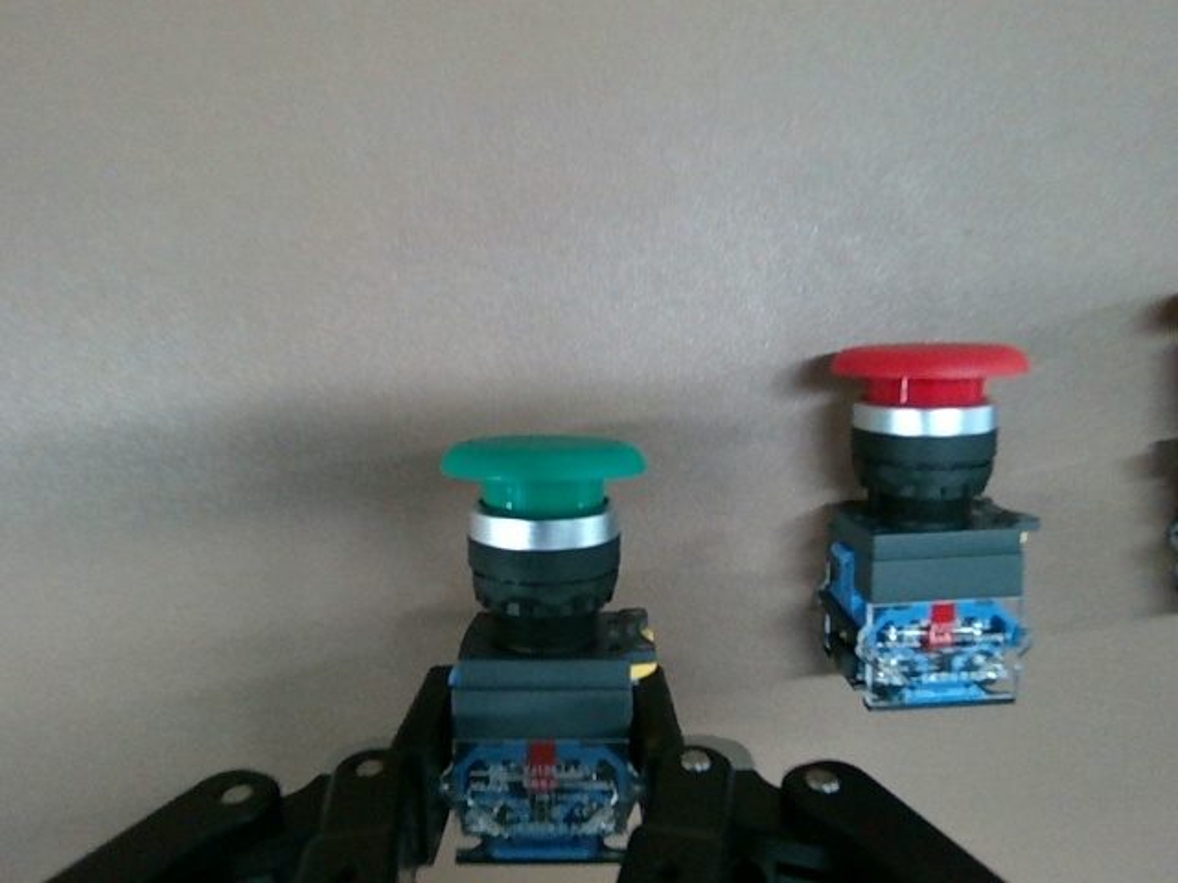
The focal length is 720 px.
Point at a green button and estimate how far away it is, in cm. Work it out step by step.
Position in the image: (538, 477)
Opposite edges: (455, 477), (624, 477)
Size in pixels = 624 - 455 = 169 px
Actual size ≈ 3.1 cm
Depth = focal length * actual size / size in pixels = 720 * 3.1 / 169 = 13.2 cm
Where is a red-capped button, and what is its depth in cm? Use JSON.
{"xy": [910, 376], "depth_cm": 14.3}
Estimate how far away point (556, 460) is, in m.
0.125
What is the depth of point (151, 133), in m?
0.161
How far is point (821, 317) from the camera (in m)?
0.168
